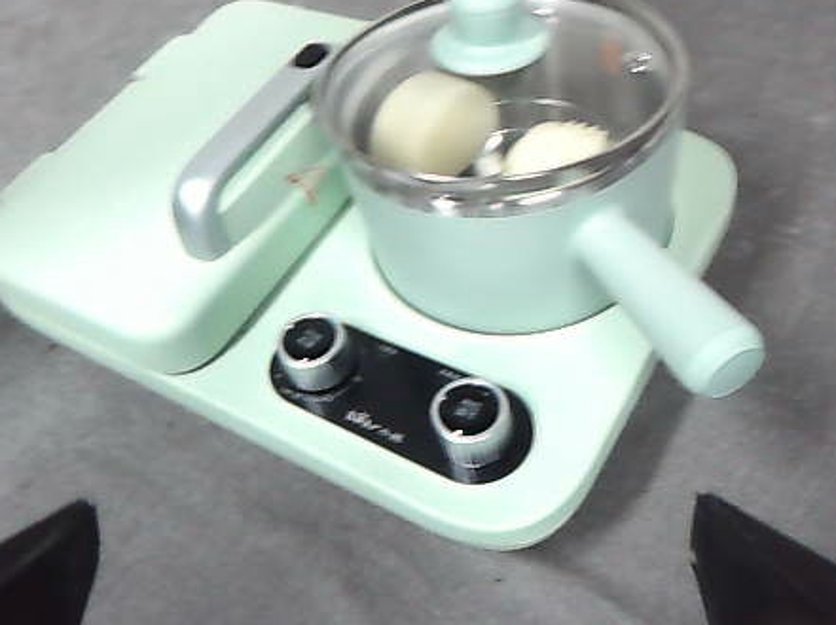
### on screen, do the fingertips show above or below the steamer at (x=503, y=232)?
below

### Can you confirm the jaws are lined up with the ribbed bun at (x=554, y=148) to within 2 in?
no

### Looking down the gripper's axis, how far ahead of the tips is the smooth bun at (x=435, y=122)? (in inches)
12 in

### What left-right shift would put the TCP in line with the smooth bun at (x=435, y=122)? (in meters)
0.02 m right

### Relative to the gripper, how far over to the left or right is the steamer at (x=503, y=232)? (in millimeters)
43 mm right

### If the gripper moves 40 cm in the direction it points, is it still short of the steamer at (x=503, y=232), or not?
no

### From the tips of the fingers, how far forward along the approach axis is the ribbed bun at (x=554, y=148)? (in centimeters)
27 cm

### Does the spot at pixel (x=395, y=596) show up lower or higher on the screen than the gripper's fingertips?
lower

